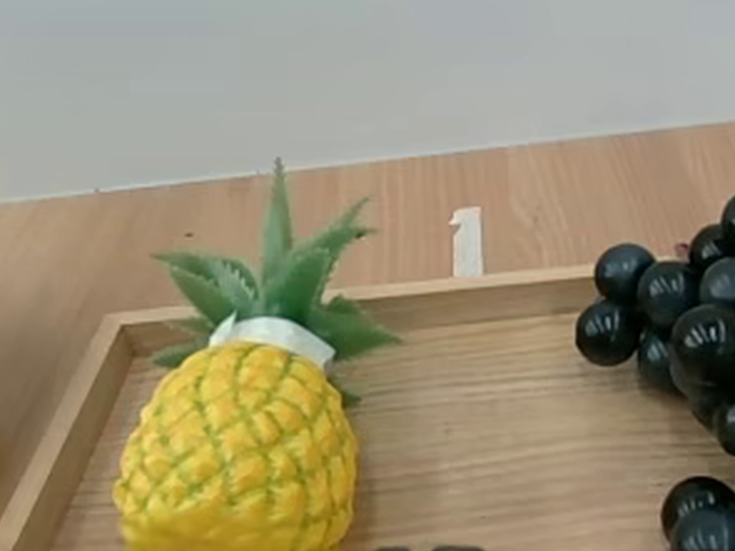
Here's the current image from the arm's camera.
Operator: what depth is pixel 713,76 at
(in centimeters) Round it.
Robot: It's about 46 centimeters away.
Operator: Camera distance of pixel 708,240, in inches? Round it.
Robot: Close to 11 inches.
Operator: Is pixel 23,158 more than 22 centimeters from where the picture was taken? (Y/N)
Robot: Y
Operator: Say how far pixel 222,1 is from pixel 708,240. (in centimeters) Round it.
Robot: Looks like 27 centimeters.
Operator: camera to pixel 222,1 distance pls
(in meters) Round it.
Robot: About 0.46 meters from the camera.
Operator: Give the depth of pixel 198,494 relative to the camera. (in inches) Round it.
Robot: Approximately 9 inches.
